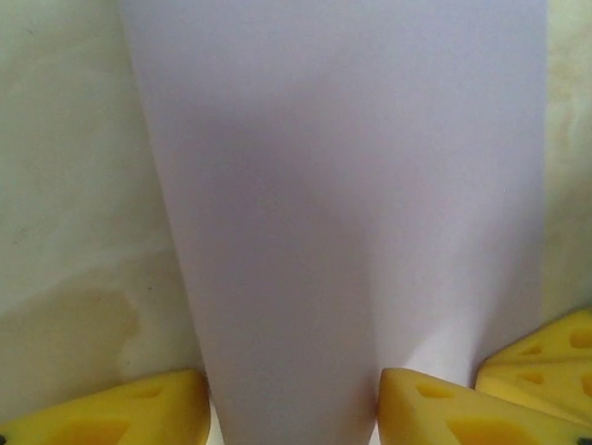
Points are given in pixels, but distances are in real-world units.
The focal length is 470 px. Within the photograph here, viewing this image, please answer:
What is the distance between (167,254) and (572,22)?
4.01 inches

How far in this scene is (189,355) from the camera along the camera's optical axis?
0.090m

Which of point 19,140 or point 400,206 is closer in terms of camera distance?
point 19,140

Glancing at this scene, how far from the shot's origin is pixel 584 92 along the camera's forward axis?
0.113 meters

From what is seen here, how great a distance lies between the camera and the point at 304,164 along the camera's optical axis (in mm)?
87

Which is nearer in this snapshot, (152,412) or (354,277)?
(152,412)

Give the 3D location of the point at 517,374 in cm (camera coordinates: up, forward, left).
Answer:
(-3.6, 11.3, -5.3)

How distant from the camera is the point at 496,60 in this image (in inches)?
3.91

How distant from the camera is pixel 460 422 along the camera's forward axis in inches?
2.83

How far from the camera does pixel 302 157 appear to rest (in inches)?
3.40

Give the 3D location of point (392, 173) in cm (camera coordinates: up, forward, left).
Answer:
(1.0, 9.5, -2.0)

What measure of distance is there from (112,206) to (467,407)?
0.066 metres

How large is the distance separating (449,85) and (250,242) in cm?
5.2

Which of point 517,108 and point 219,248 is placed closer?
point 219,248

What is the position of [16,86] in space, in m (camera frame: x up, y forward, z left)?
(0.020, 0.067, 0.041)

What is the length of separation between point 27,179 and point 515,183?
0.333 feet

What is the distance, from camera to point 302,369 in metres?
0.097

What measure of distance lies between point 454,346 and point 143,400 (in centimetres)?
7.5

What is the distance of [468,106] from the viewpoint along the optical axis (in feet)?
0.326

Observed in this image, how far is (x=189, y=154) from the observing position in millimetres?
79

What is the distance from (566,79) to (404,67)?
46mm
